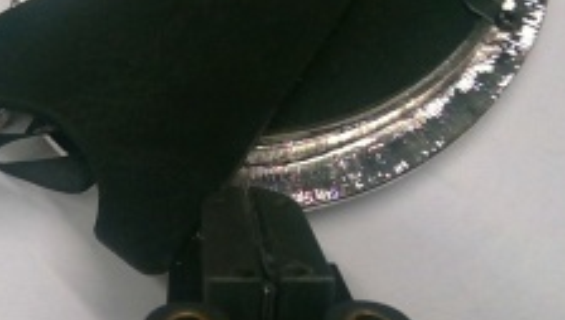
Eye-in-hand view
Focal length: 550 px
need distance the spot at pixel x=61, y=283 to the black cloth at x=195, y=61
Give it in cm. 5.9
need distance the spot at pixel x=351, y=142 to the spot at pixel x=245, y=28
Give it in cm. 3.8
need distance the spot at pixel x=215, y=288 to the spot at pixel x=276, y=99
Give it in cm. 5.2
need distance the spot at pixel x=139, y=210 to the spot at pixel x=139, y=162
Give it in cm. 0.9
